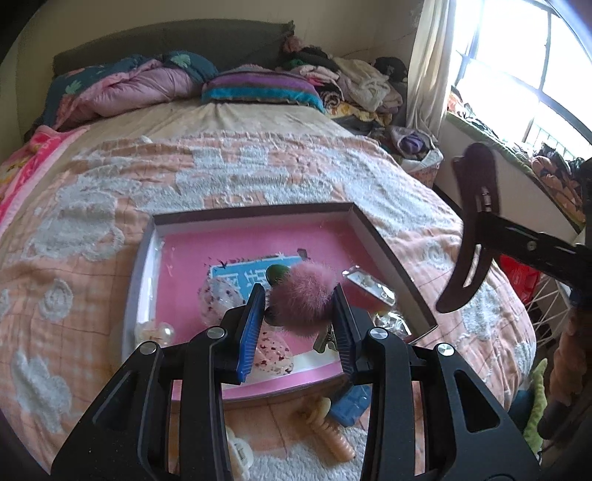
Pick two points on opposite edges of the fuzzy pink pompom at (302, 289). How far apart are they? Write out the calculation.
Real size: about 3.7 cm
Edge pixels: (294, 333), (308, 261)
Size in pixels = sqrt((308 - 294)^2 + (333 - 261)^2) = 73 px
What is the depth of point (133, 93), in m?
0.721
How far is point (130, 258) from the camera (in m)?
0.239
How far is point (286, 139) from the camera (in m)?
0.603
